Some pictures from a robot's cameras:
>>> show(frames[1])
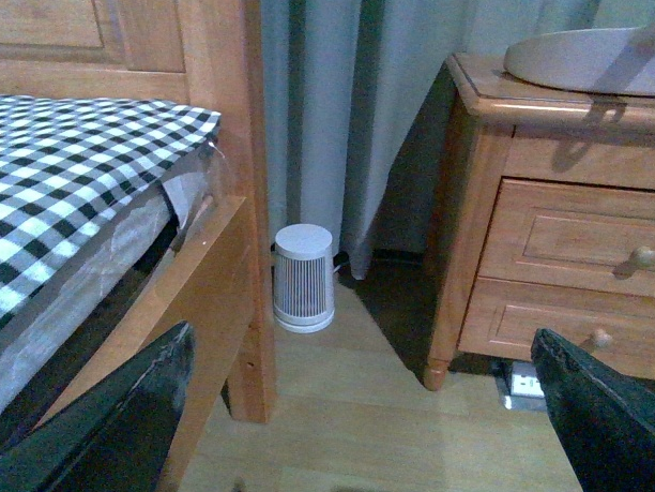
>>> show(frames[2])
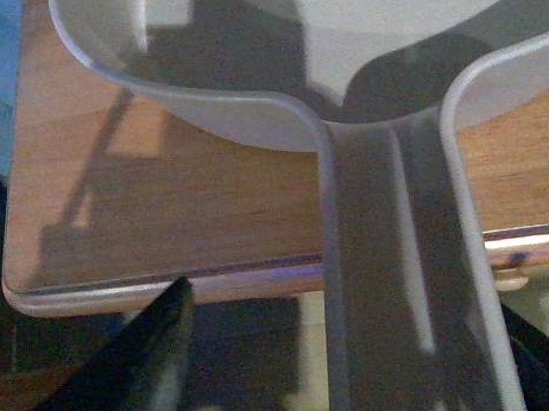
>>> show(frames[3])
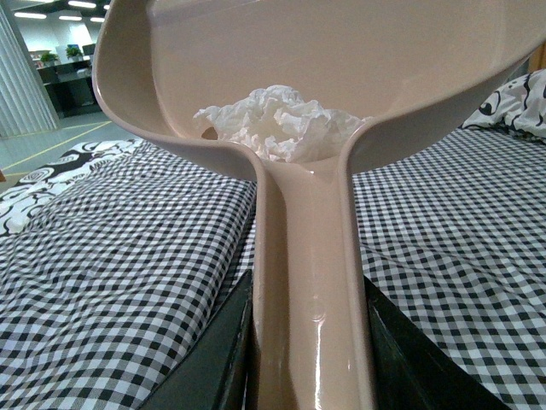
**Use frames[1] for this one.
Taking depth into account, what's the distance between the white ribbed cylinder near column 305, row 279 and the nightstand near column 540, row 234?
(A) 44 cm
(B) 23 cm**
A

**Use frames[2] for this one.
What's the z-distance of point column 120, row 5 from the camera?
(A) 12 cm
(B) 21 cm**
B

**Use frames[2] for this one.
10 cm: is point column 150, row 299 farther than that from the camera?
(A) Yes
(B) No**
A

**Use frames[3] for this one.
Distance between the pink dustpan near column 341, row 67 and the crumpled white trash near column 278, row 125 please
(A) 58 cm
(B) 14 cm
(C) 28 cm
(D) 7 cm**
D

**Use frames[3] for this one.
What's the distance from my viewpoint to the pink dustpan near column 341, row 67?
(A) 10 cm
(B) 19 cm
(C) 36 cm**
B

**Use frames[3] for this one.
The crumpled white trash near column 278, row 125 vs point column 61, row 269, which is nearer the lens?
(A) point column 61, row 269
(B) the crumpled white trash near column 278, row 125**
B

